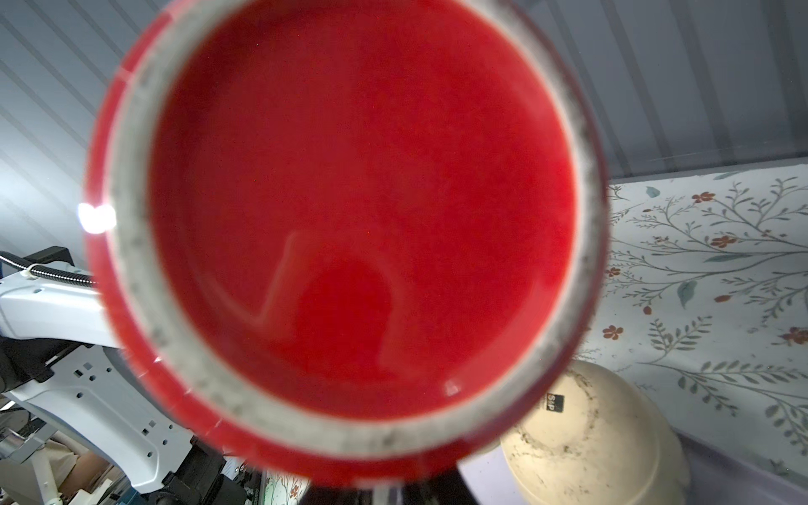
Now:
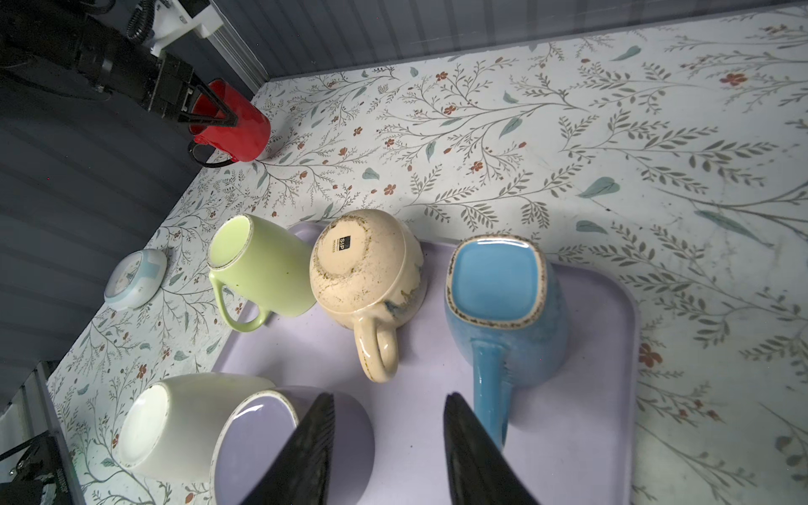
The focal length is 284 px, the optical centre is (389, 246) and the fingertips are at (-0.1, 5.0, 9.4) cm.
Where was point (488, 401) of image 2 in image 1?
out of view
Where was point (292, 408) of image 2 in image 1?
out of view
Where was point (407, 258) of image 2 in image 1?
[661, 466]
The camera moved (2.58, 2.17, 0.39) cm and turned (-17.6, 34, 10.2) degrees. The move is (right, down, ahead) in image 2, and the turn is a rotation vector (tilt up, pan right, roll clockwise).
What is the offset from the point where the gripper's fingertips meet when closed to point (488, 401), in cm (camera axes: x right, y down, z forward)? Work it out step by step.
Same point in image 1: out of view, so can't triangulate
Depth by eye ≈ 15.3 cm
Right of the camera ≈ 5.3 cm
Down from the camera ≈ 7.8 cm
Offset = (right, down, depth) − fingertips = (5.3, 7.8, 15.3) − (-0.1, 5.0, 9.4) = (5.4, 2.8, 5.9) cm
Would the fingertips close on that exact spot? no
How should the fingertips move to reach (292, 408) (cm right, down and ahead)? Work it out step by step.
Same point in image 1: out of view, so can't triangulate
Depth by eye ≈ 18.4 cm
Right of the camera ≈ -6.3 cm
Down from the camera ≈ 9.9 cm
Offset = (right, down, depth) − fingertips = (-6.3, 9.9, 18.4) − (-0.1, 5.0, 9.4) = (-6.2, 4.9, 9.0) cm
Would the fingertips close on that exact spot? no
